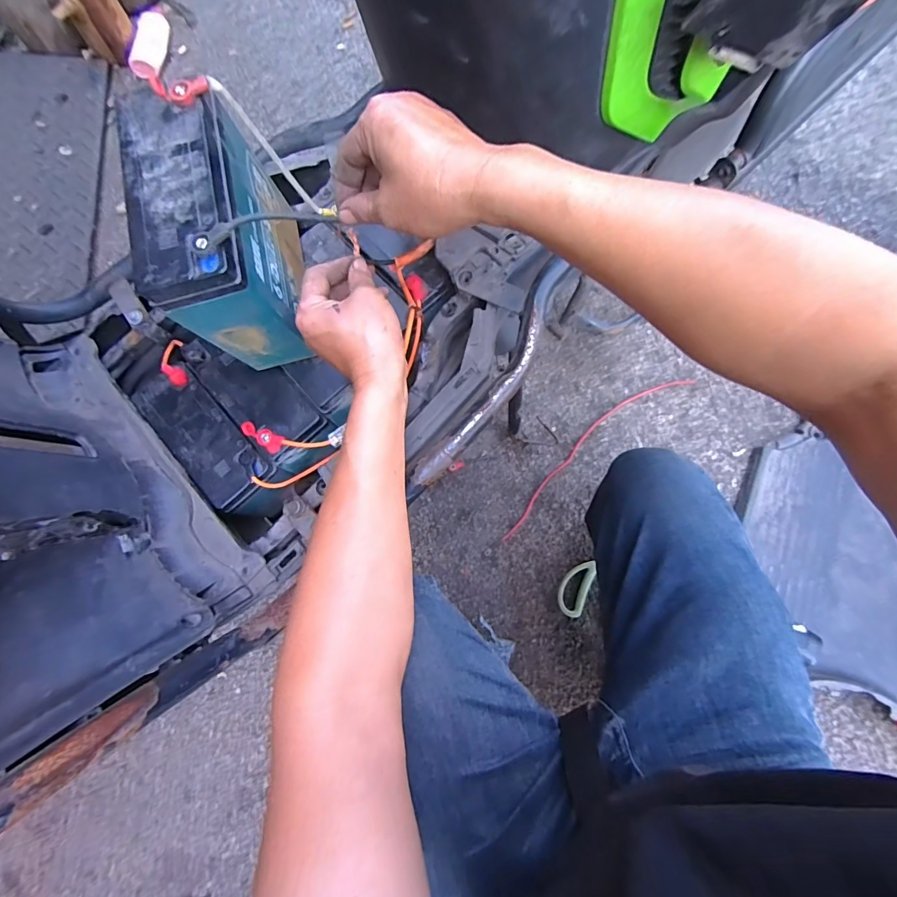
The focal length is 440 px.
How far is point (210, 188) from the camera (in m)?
0.360
